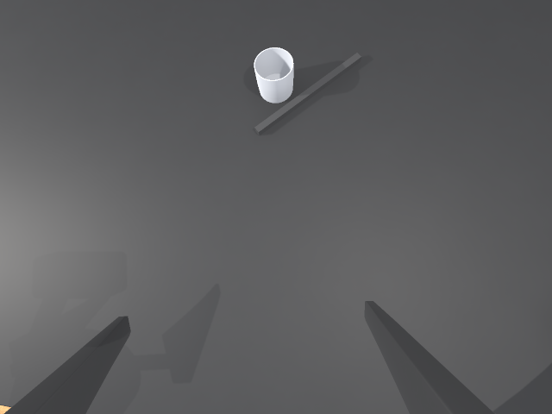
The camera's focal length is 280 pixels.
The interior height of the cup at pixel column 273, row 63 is 53 millimetres.
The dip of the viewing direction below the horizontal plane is 75°.
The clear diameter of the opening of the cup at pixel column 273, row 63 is 56 millimetres.
